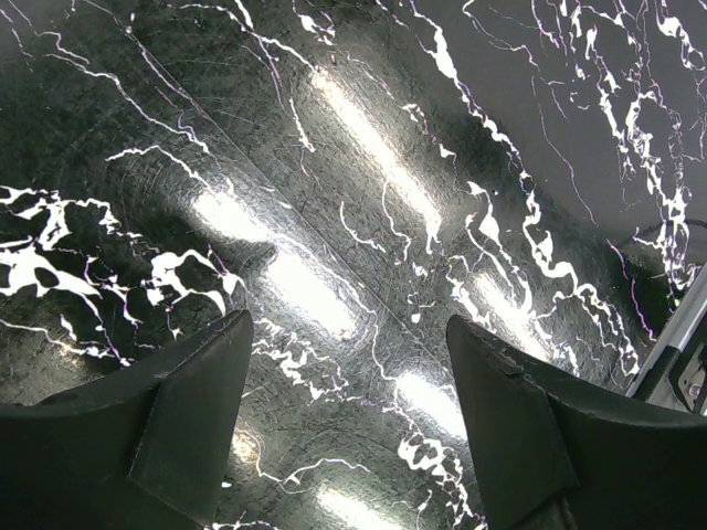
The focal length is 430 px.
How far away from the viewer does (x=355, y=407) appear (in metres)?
0.260

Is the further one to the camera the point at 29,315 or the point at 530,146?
the point at 530,146

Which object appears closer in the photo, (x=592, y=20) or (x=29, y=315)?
(x=29, y=315)

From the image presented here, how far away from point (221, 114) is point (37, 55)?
0.227 ft

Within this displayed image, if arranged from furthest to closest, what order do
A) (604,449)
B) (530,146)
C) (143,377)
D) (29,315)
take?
(530,146) → (29,315) → (143,377) → (604,449)

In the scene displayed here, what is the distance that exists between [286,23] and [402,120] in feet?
0.258

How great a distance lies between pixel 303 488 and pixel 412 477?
0.270 ft

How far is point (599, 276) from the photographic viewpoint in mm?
359

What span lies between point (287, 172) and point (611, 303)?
313mm

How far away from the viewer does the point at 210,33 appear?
0.188 m

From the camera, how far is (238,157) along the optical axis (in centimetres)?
20.3

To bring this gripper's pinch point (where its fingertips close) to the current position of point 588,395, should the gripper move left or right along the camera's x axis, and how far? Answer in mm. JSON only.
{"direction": "right", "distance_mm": 46}

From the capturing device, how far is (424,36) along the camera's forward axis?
240 mm

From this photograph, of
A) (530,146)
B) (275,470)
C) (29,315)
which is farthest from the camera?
(530,146)

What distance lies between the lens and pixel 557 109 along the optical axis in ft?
0.989

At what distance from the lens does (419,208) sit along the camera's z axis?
258mm

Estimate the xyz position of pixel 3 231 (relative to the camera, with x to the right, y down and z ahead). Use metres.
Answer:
(-0.136, -0.015, 0.165)

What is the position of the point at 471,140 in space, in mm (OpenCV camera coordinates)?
(72, -80, 268)

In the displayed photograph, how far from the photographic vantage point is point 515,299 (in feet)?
1.027

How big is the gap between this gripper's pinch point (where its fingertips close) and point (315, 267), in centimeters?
8.7

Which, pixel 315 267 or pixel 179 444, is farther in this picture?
pixel 315 267

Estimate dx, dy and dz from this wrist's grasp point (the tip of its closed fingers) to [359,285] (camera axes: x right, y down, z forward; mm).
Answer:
(4, -10, 98)

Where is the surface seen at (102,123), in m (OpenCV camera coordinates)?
(-0.103, -0.060, 0.174)

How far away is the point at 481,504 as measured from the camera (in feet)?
1.097

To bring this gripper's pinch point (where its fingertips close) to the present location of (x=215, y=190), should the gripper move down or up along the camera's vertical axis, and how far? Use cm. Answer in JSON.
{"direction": "up", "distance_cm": 5.6}

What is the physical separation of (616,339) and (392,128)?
300 mm

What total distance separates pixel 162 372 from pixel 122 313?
0.119 metres
